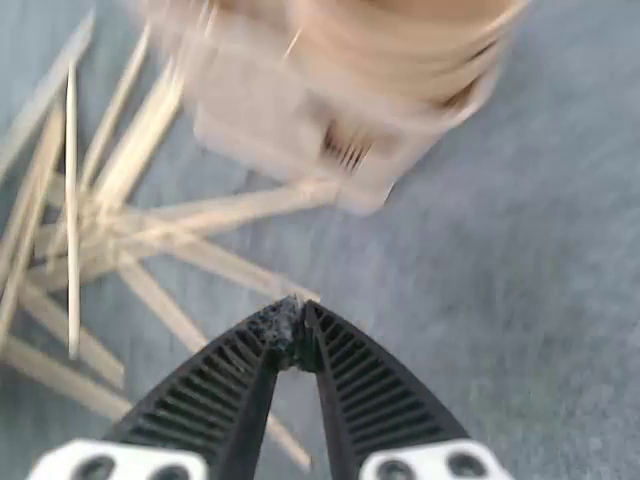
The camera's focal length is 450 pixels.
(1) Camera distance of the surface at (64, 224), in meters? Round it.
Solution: Roughly 0.30 m
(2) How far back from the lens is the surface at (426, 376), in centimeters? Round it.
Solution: Roughly 30 cm
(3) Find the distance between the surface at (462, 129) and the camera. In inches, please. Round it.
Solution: Roughly 13 in
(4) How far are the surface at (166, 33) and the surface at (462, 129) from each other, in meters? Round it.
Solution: Roughly 0.21 m
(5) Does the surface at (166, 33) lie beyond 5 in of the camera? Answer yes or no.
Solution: Yes
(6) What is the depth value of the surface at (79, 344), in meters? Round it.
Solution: Roughly 0.29 m
